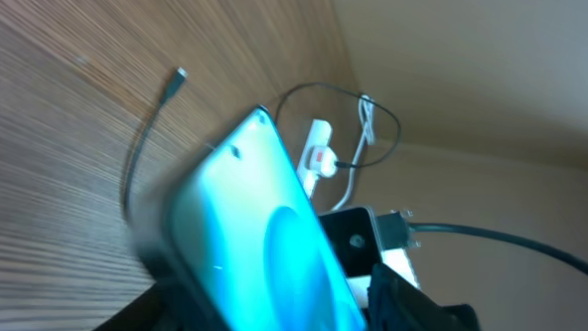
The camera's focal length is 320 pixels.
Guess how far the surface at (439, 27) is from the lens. 57.6 centimeters
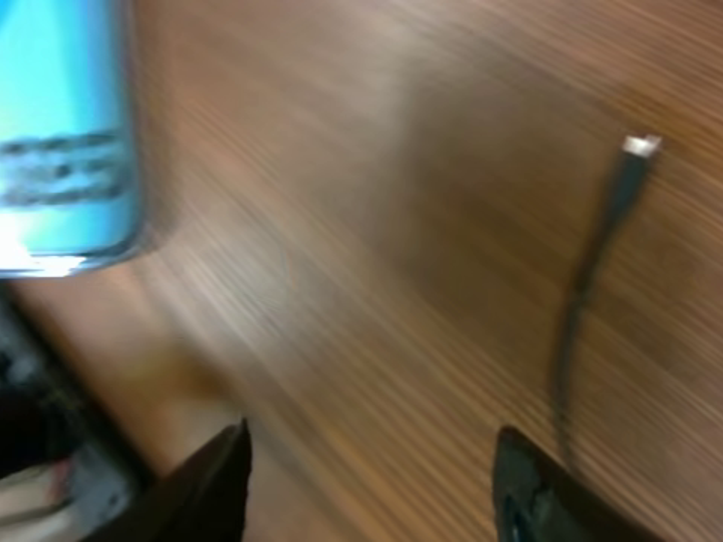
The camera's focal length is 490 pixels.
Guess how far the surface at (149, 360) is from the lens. 35.1 centimeters
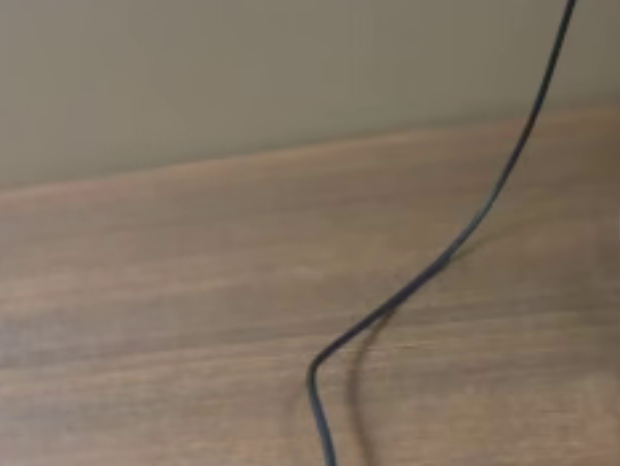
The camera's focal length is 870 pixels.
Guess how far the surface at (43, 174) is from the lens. 67.9 centimeters
